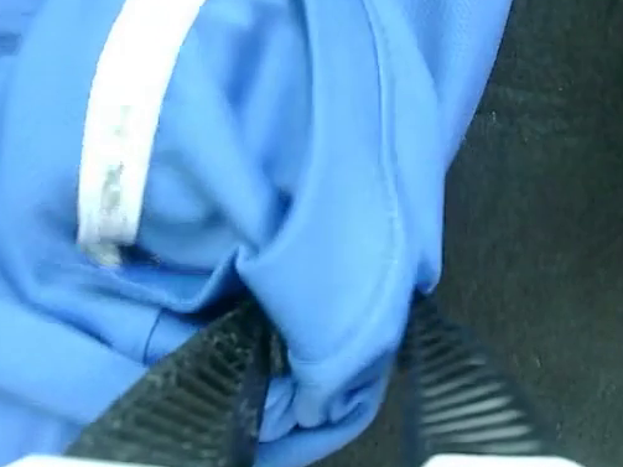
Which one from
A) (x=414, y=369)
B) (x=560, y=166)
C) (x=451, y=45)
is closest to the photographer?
(x=414, y=369)

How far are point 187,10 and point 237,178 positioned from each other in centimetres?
3.7

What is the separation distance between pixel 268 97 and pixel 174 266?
0.148 ft

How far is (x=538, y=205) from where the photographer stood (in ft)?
0.595

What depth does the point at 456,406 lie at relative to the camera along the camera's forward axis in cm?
9.3

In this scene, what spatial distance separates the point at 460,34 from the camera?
0.404 ft

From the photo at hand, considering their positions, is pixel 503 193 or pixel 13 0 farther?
pixel 503 193

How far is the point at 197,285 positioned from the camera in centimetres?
12.9

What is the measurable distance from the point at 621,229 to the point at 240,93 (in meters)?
0.134

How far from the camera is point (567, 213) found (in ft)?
0.595

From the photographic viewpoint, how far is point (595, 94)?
0.170 metres

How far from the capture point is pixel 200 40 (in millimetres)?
117

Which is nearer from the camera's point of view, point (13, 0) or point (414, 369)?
point (414, 369)

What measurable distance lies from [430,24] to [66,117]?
0.081 m

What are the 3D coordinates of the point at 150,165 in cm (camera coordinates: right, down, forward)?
(-3.4, -1.5, 12.0)

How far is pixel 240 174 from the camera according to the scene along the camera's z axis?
0.117 metres

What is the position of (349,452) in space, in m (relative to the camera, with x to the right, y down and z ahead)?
(0.014, 0.080, 0.210)

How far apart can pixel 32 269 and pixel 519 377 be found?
15.8 centimetres

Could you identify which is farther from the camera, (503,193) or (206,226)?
(503,193)

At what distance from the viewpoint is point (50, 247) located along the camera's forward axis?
0.425 ft

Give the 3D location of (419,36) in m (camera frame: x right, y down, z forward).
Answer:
(0.024, -0.044, 0.124)

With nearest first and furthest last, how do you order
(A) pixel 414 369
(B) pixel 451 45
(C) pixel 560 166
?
(A) pixel 414 369
(B) pixel 451 45
(C) pixel 560 166

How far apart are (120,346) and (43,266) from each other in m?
0.026
